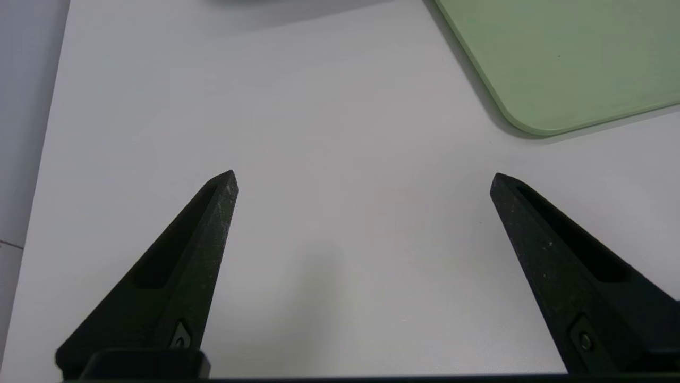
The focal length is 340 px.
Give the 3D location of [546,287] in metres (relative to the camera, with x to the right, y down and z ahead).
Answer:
(0.056, 0.025, 0.092)

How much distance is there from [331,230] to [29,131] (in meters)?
0.32

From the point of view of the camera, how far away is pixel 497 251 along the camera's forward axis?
25.3 cm

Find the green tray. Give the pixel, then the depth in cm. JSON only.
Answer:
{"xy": [580, 58], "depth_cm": 32.9}

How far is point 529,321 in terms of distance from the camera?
0.757ft

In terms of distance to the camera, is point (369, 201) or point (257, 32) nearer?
point (369, 201)

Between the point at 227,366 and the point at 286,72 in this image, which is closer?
the point at 227,366

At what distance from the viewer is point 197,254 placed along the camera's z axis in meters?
0.09

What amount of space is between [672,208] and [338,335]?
269mm

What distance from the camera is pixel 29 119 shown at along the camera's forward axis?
1.108 feet

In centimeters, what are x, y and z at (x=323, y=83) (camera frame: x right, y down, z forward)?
(-1.6, -10.9, 34.1)

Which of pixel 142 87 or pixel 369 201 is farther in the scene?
pixel 142 87

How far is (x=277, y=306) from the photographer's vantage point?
0.25m

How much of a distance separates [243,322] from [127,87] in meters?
0.28

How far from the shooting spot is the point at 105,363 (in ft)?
0.19

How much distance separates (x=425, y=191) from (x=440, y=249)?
0.05 metres

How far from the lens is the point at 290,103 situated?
33.3 cm

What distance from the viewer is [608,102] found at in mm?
303
